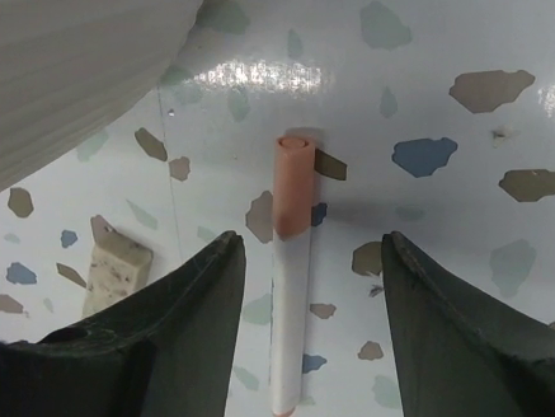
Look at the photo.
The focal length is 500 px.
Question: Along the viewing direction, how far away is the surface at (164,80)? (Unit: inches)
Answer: About 6.3 in.

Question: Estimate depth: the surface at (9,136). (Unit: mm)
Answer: About 81 mm.

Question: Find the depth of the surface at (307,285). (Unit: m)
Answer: Its depth is about 0.182 m.

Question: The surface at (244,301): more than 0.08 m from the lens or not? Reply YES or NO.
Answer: YES

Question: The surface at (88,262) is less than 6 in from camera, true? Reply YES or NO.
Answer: NO

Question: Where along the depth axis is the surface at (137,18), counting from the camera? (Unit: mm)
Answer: Roughly 93 mm.

